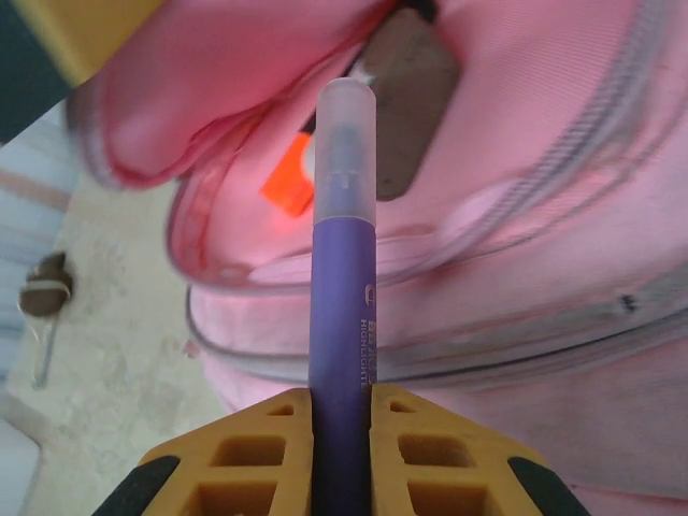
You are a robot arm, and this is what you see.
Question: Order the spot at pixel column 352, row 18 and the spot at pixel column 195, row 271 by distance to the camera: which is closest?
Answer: The spot at pixel column 352, row 18

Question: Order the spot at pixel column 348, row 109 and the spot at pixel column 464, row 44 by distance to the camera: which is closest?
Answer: The spot at pixel column 348, row 109

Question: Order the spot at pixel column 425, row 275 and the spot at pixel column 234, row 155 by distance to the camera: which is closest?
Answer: The spot at pixel column 425, row 275

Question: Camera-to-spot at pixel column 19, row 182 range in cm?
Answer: 62.4 centimeters

